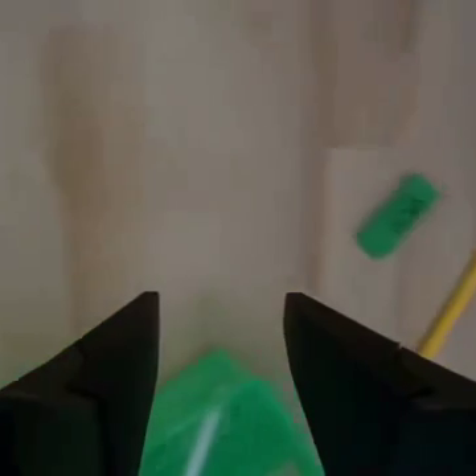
Question: If this image were split down the middle into two tiles, which tile would hold the green eraser, right or left?
Answer: Right.

Question: If something struck the green eraser on its right as seen in the photo, would the green eraser move toward the middle or the edge of the frame?
Answer: The middle.

